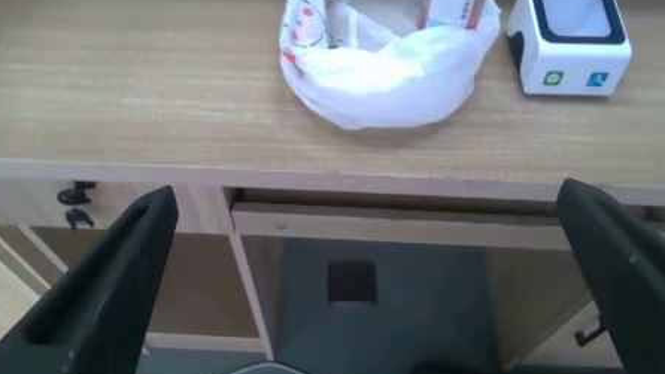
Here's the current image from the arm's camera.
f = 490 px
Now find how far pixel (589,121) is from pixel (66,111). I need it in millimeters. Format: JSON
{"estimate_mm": 528}
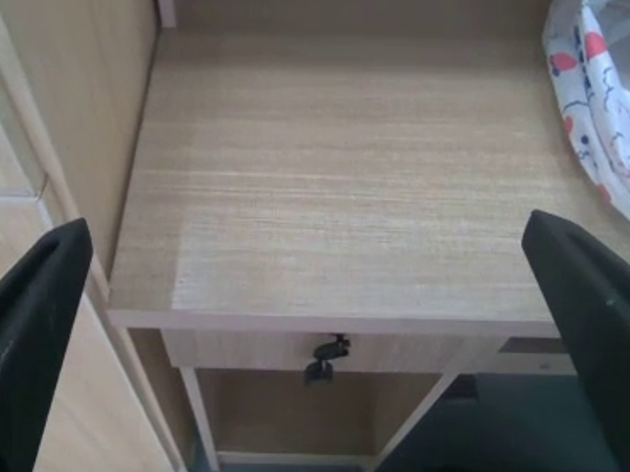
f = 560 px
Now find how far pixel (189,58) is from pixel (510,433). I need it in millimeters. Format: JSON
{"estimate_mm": 927}
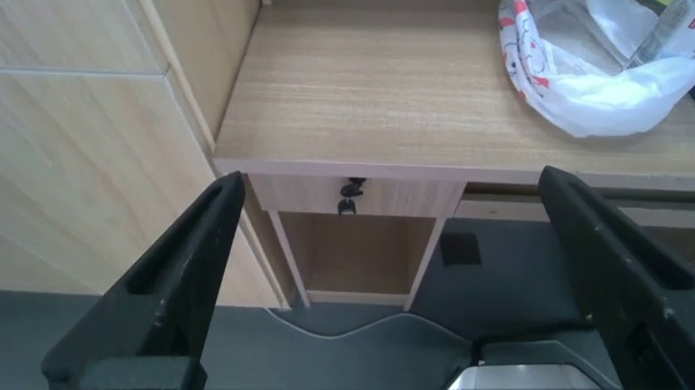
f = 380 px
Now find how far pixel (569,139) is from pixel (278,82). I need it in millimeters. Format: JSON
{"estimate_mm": 383}
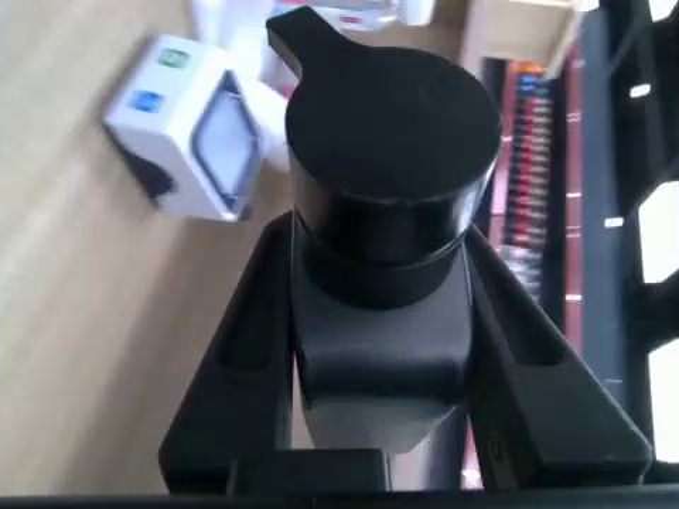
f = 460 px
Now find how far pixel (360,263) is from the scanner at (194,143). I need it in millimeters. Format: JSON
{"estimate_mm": 274}
